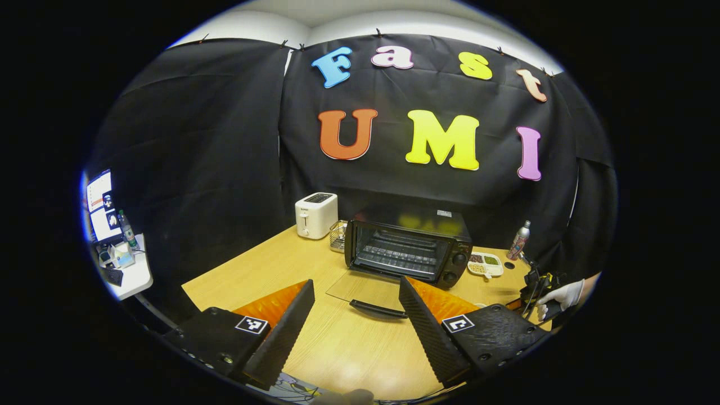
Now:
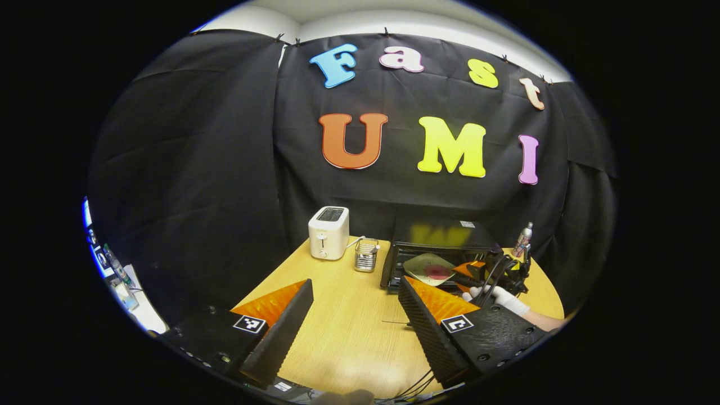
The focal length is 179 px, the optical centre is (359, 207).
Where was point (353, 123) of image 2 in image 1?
[347, 118]
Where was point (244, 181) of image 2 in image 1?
[251, 169]
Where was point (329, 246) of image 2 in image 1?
[311, 224]
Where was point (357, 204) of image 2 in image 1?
[349, 192]
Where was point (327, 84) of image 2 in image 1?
[326, 85]
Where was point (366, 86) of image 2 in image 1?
[359, 85]
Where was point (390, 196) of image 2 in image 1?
[379, 186]
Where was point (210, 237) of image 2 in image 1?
[218, 213]
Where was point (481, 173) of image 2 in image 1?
[474, 166]
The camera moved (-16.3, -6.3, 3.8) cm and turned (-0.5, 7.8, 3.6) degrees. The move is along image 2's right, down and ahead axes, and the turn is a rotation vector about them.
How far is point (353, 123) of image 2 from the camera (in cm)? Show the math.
In image 1: (347, 118)
Lens distortion: too large to triangulate
Depth ≈ 70.6 cm
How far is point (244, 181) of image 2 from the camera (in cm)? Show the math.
In image 1: (251, 169)
Lens distortion: too large to triangulate
Depth ≈ 63.9 cm
